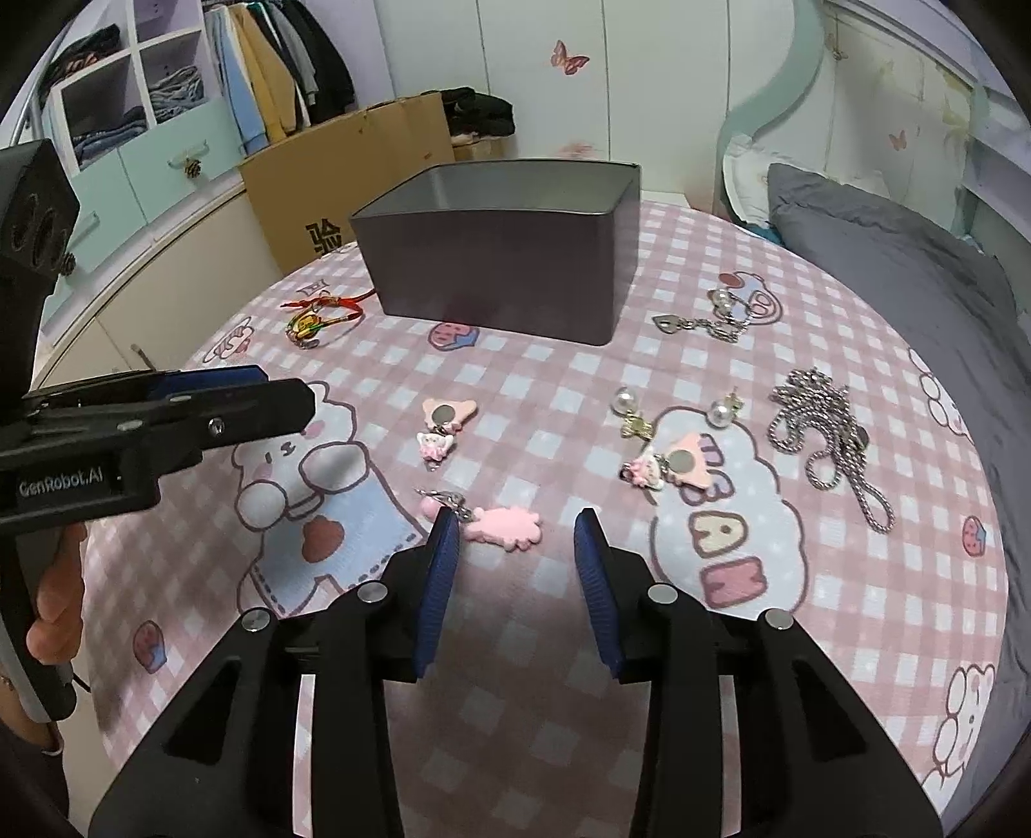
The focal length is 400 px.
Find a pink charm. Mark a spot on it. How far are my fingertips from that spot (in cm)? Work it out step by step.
Where the fingertips would meet: pixel (518, 530), depth: about 12.9 cm
Pink charm: pixel (510, 528), depth: about 12.9 cm
Forward = object depth - fingertip depth = 12.9 - 12.9 = 0.0 cm
Right of the fingertips: about -0.3 cm
Down from the fingertips: about -0.1 cm
Distance = sqrt(forward^2 + right^2 + down^2) = sqrt(0.0^2 + (-0.3)^2 + (-0.1)^2) = 0.3 cm
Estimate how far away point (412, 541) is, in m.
0.134
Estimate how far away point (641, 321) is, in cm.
19.7
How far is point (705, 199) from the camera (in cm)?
113.9
